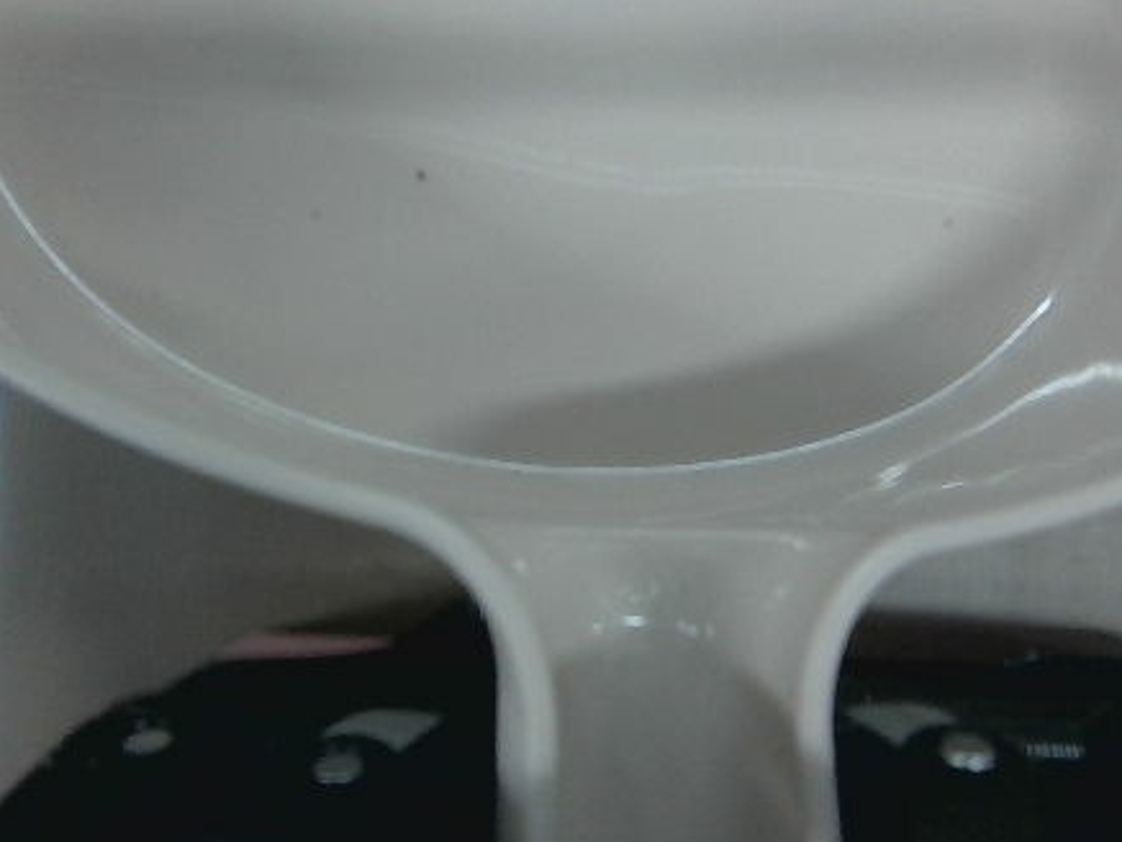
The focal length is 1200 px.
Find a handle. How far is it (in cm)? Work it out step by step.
Position in the image: (666, 661)
Edges: (501, 756), (830, 756)
Size in the image = 830 - 501 = 329 px
Real size: about 2.9 cm
Depth = focal length * real size / size in the image = 1200 * 2.9 / 329 = 10.6 cm
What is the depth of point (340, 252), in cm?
17.8
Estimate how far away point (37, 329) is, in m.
0.152
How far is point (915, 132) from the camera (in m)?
0.188
